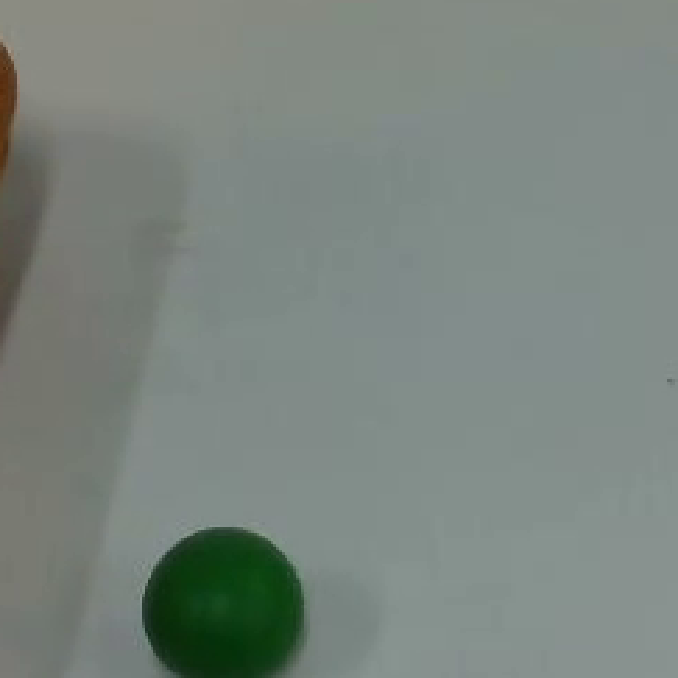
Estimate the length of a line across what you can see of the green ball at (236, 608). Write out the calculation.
True size ≈ 4.3 cm
Edges: (143, 608), (302, 608)
Apparent size = 302 − 143 = 159 px
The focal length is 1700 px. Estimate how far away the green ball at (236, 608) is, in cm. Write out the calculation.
Distance = focal length × true size ÷ apparent size = 1700 × 4.3 ÷ 159 = 46.0 cm
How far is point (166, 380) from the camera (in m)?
0.554
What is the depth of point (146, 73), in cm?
66.8
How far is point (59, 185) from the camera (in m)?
0.623
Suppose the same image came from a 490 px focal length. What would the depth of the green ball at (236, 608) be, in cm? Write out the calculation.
Distance = focal length × true size ÷ apparent size = 490 × 4.3 ÷ 159 = 13.3 cm
